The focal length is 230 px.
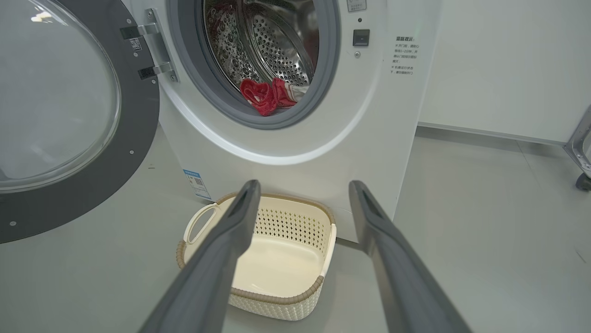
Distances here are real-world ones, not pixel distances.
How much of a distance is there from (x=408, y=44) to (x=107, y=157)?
472 mm

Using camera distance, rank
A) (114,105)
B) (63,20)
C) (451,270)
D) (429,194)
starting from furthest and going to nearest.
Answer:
(429,194)
(451,270)
(114,105)
(63,20)

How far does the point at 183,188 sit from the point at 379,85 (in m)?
0.688

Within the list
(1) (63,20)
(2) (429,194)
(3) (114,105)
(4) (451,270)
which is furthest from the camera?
(2) (429,194)

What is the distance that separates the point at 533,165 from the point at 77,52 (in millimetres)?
1178

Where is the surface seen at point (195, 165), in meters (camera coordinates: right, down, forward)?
(-0.248, 0.001, 0.575)

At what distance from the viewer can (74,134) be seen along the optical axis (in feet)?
1.064

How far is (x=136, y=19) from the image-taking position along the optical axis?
0.389 m

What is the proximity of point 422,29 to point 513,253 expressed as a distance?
554 millimetres

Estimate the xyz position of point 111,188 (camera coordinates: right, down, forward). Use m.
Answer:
(-0.316, 0.040, 0.385)

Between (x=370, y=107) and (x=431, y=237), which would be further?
(x=431, y=237)

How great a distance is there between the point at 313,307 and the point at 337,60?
403 mm

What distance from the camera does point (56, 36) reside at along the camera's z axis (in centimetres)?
28.2

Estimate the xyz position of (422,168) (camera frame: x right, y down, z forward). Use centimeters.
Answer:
(42.3, 1.1, 74.5)

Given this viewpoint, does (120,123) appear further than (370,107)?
Yes

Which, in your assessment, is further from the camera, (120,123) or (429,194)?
(429,194)

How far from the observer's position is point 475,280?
45.3 centimetres

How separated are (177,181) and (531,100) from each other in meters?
1.177

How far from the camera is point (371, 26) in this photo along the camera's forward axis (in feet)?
0.901

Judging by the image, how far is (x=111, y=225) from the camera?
652 mm

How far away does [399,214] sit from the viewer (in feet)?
1.979

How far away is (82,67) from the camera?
31.7cm

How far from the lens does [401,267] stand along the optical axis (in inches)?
2.53
